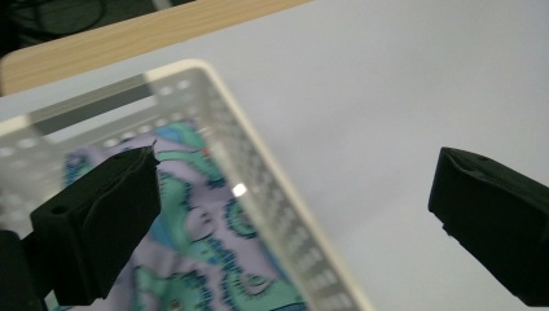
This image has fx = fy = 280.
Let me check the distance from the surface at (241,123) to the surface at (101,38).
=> A string stretched from the surface at (241,123) to the surface at (101,38) would measure 11.0 inches.
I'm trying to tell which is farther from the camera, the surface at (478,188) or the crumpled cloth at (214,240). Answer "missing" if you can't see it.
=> Between the crumpled cloth at (214,240) and the surface at (478,188), the one that lies farther from the camera is the crumpled cloth at (214,240).
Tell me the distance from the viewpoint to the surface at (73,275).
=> The camera depth at the surface at (73,275) is 2.4 inches.
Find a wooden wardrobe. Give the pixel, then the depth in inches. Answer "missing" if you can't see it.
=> missing
